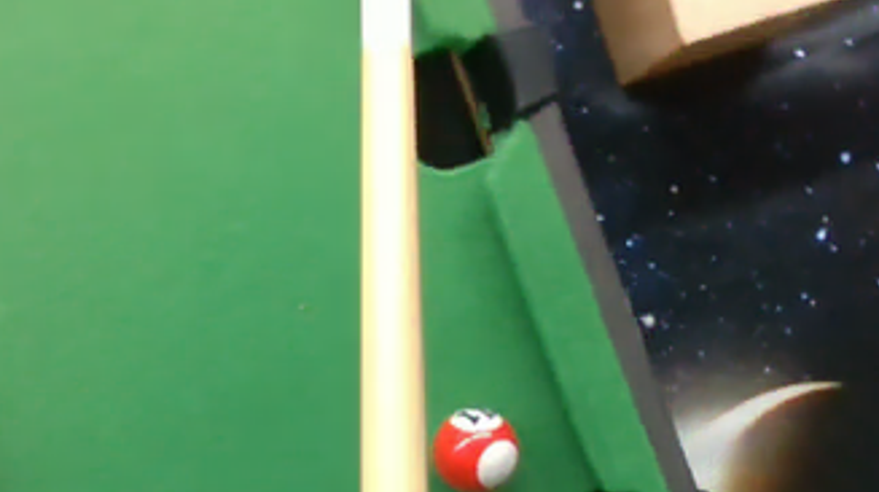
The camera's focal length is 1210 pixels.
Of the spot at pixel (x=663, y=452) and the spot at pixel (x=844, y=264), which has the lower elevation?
spot at pixel (x=844, y=264)

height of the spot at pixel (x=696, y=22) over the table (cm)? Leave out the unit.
5.9

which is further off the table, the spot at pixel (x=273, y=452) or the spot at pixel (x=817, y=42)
spot at pixel (x=273, y=452)

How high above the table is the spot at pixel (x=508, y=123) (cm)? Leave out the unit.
6.3

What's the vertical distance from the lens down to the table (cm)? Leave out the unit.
41.5

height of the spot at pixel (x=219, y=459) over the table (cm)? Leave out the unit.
5.3

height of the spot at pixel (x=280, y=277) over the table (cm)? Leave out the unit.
5.3

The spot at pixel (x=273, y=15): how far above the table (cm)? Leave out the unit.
5.4

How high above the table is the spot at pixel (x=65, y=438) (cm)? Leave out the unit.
5.3

